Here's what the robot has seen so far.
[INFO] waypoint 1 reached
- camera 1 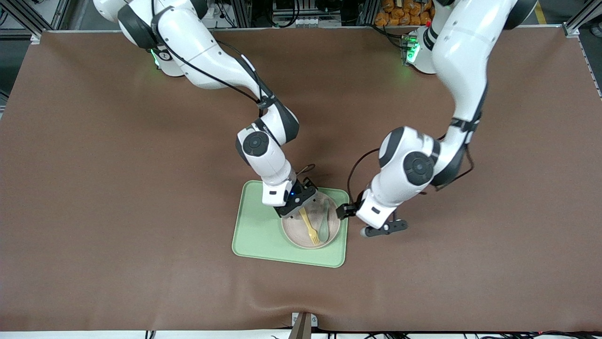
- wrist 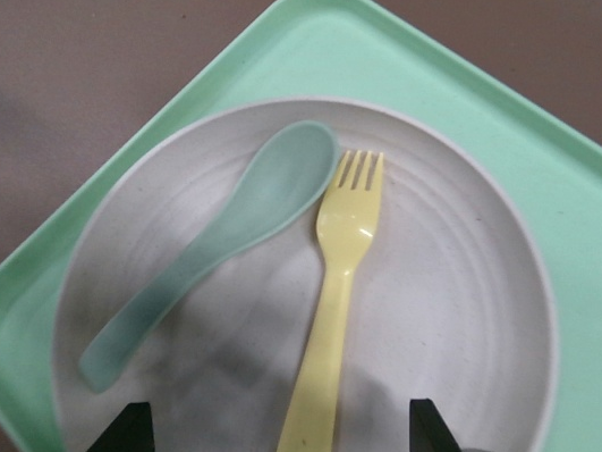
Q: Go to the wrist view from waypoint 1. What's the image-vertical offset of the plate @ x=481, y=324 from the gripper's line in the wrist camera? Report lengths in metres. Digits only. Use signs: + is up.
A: 0.030
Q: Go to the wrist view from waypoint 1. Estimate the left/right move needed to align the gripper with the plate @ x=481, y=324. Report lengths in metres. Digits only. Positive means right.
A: 0.081
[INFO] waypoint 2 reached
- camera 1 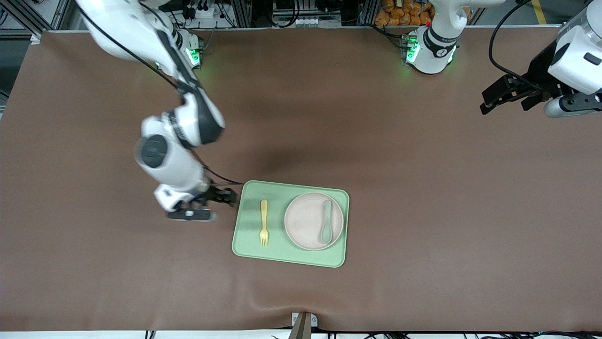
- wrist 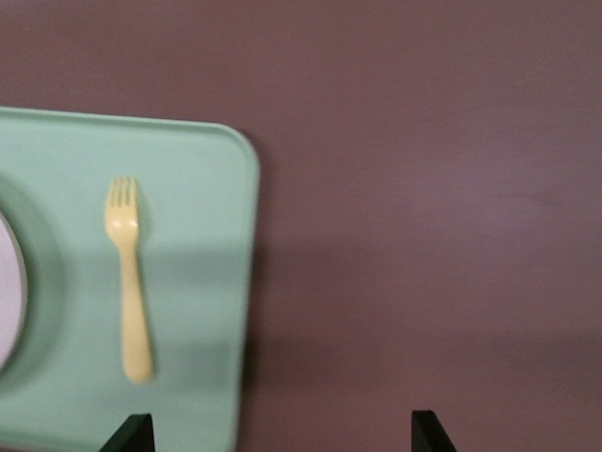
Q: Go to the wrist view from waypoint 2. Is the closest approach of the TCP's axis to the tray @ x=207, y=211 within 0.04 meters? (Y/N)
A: N.
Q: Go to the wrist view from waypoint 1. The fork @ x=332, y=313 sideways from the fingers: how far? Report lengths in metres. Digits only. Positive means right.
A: 0.019
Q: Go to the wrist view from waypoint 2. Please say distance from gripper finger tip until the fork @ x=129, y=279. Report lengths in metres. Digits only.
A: 0.204
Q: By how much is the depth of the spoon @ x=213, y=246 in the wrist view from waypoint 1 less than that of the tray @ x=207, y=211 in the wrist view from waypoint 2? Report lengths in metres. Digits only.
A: 0.119
